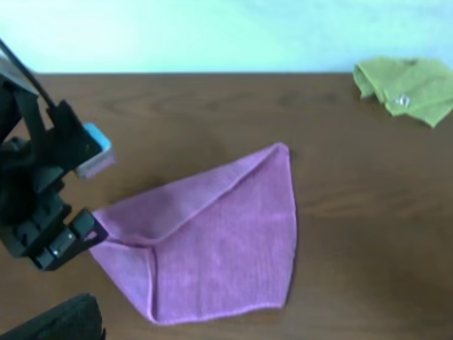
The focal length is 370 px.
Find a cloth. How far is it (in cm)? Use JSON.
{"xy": [195, 254], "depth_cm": 51.0}
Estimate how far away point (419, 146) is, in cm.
63.2
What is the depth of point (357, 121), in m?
0.673
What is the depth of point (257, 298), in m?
0.471
